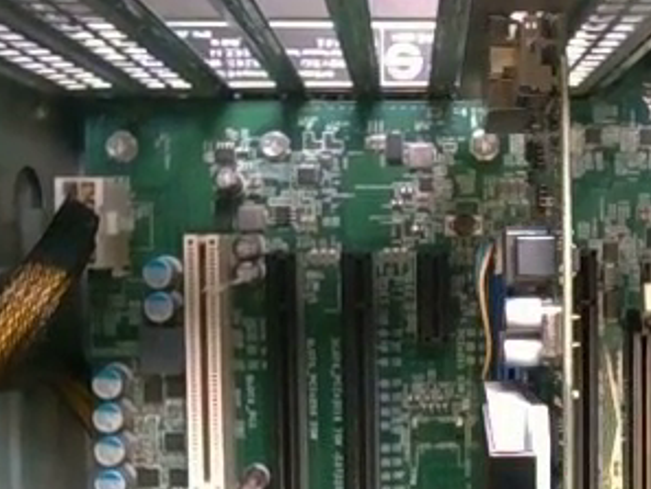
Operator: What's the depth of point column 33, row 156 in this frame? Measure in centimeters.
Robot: 23.8 centimeters
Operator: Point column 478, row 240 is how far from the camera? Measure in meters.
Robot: 0.241 meters
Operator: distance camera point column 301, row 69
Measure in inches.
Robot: 8.5 inches
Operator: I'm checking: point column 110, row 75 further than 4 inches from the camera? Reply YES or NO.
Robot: YES
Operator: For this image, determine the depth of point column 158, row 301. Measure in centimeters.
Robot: 24.3 centimeters
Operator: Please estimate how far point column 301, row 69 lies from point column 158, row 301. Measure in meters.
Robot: 0.075 meters
